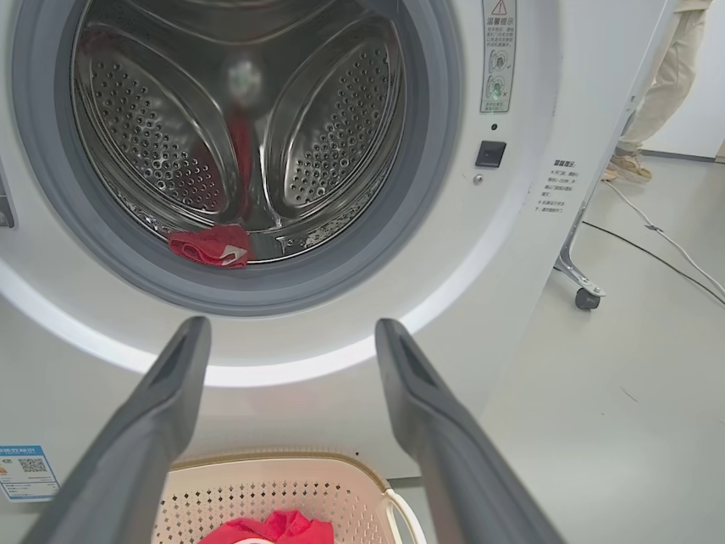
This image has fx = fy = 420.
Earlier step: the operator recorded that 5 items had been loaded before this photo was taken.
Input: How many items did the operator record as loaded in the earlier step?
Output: The operator recorded 5 items as loaded.
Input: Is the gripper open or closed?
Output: The gripper is open.
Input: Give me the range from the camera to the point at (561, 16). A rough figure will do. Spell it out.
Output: thirty centimetres
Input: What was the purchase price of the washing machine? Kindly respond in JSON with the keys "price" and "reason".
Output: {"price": null, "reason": "The purchase price of the washing machine cannot be determined from the photo."}
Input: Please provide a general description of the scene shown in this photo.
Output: A front-loading washing machine with a metal drum stands in a room with a pale floor, and red fabric lies at the drum's opening. Two grey gripper fingers extend into view above a light-coloured basket that also holds something red. In the background, part of a person in light trousers can be seen, along with cables on the floor.
